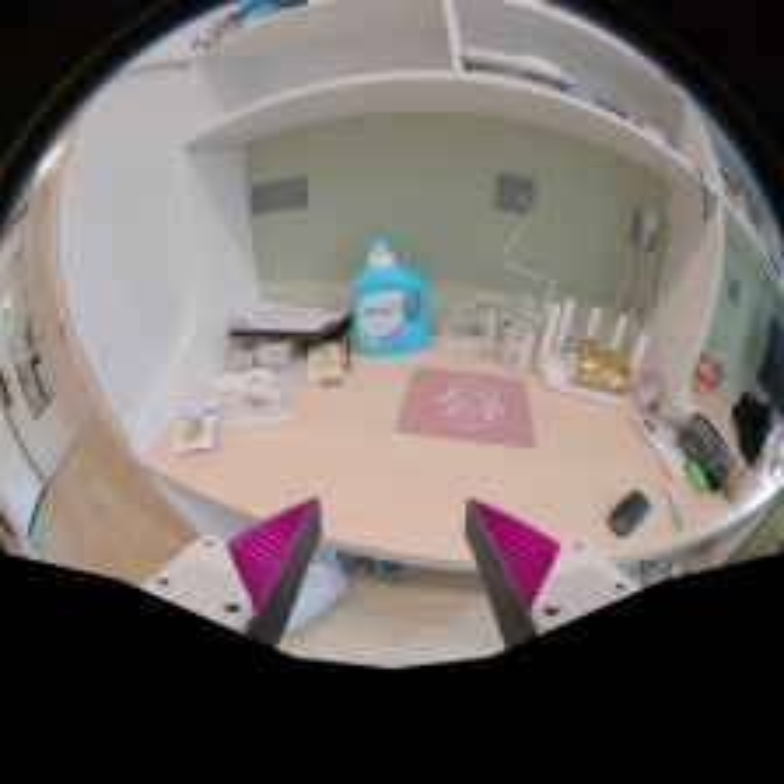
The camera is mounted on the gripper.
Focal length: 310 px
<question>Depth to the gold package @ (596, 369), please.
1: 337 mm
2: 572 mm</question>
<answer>2</answer>
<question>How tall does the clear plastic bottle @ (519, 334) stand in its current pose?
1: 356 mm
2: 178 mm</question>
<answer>2</answer>
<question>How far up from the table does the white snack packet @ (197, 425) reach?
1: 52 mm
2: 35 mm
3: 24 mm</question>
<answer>3</answer>
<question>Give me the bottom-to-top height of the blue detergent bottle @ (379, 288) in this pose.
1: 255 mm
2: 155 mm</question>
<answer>1</answer>
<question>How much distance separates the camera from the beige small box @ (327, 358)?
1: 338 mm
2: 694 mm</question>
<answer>2</answer>
